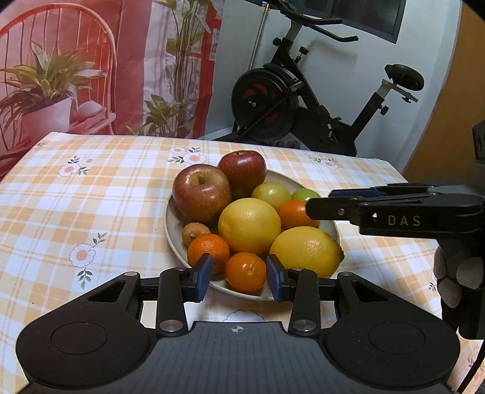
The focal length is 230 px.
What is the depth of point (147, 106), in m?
0.666
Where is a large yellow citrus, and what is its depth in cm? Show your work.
Position in the image: (250, 225)
Edges: (218, 222), (280, 228)
Size in the image = √((280 - 218)² + (228 - 222)²) = 62 px
Actual size ≈ 5.8 cm
Depth = focal length × actual size / size in the image = 230 × 5.8 / 62 = 21.5 cm
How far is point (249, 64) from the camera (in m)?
1.405
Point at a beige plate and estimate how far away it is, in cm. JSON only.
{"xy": [174, 220], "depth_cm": 22.9}
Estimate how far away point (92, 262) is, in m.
0.191
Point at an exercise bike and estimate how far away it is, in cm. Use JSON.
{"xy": [266, 111], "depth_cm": 126.7}
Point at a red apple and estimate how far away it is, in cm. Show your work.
Position in the image: (201, 189)
Edges: (183, 215), (218, 169)
Size in the image = √((218 - 183)² + (215 - 169)²) = 58 px
Actual size ≈ 5.9 cm
Depth = focal length × actual size / size in the image = 230 × 5.9 / 58 = 23.4 cm
